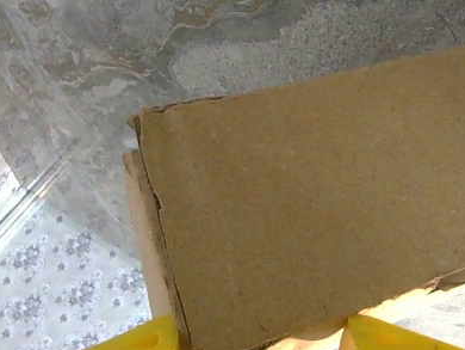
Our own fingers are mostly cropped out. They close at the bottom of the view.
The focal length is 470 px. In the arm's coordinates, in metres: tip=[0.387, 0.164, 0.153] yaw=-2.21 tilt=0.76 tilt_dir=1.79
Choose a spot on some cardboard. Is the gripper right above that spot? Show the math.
Cardboard: pixel (383, 186)
Going straight down, the gripper lands at: (269, 339)
Error right in the picture ~ 0.006 m
Error up in the picture ~ 0.015 m
Picture right, in the arm's axes = (cos(yaw), sin(yaw)) = (cos(-2.21), sin(-2.21)) = (-0.597, -0.803)
Picture up, in the arm's axes = (-sin(yaw), cos(yaw)) = (0.803, -0.597)
Move = error right * picture right + error up * picture up = 0.006 * (-0.597, -0.803) + 0.015 * (0.803, -0.597) = (0.008, -0.014) m
Goal = tip + move = (0.387, 0.164) + (0.008, -0.014) = (0.395, 0.150) m
Length of the move = sqrt(0.008**2 + (-0.014)**2) = 0.016 m
Lined up (within 0.02 m)? 0.016 < 0.02, so yes
